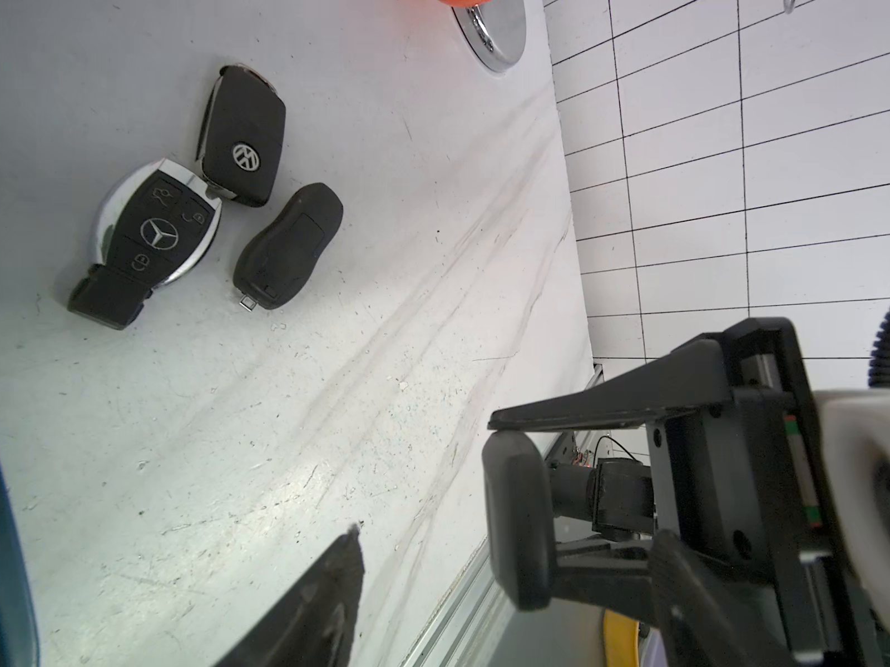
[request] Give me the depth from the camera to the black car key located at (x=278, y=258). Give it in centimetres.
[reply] I'd say 20.5cm.
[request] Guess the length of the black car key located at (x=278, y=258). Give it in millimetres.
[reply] Looks like 82mm.
